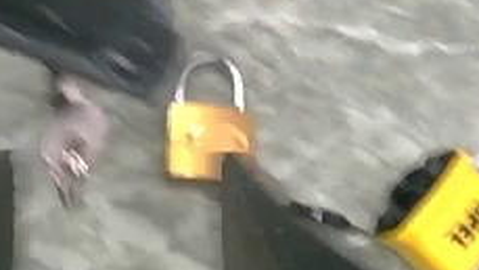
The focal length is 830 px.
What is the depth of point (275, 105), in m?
0.359
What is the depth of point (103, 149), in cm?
33.5
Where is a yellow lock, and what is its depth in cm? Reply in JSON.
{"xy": [448, 220], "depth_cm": 32.3}
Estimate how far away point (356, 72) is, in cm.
37.4
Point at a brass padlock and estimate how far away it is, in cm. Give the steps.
Pixel: (206, 130)
Opposite edges: (168, 118), (252, 118)
Apparent size = 252 - 168 = 84 px
Actual size ≈ 3.5 cm
Depth = focal length * actual size / apparent size = 830 * 3.5 / 84 = 34.6 cm
